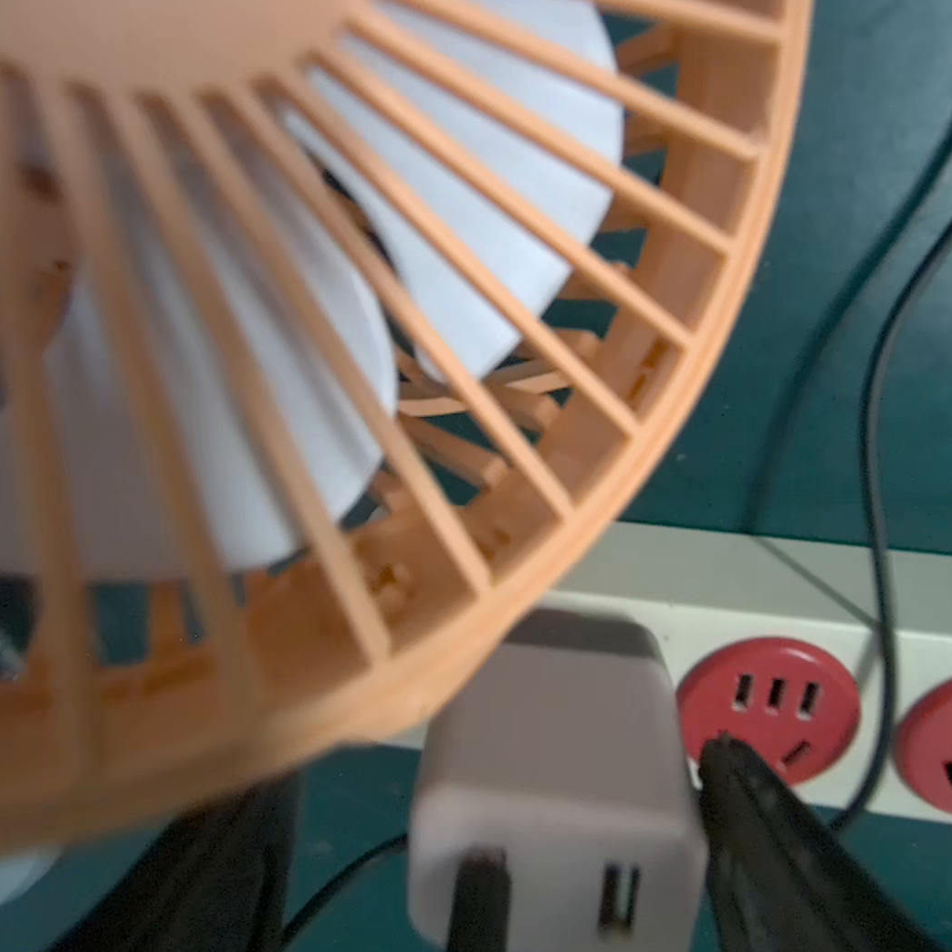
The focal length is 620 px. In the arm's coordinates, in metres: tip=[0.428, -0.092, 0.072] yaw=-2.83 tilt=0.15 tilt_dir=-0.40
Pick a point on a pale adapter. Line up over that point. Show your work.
Pale adapter: pixel (552, 800)
Where the gripper would land: (501, 770)
Offset right in the picture ≈ 0.008 m
Offset up in the picture ≈ 0.008 m, ignoring height (the point only appears below the landing spot because of the viewpoint)
Picture right, in the arm's axes = (cos(yaw), sin(yaw)) = (cos(-2.83), sin(-2.83)) = (-0.952, -0.307)
Picture up, in the arm's axes = (-sin(yaw), cos(yaw)) = (0.307, -0.952)
Move = offset right × picture right + offset up × picture up = 0.008 × (-0.952, -0.307) + 0.008 × (0.307, -0.952) = (-0.005, -0.010) m
New position = tip + move = (0.428, -0.092) + (-0.005, -0.010) = (0.423, -0.102) m
Length of the move = √((-0.005)² + (-0.010)²) = 0.011 m
Already lined up (within 0.02 m)? 0.011 < 0.02, so yes
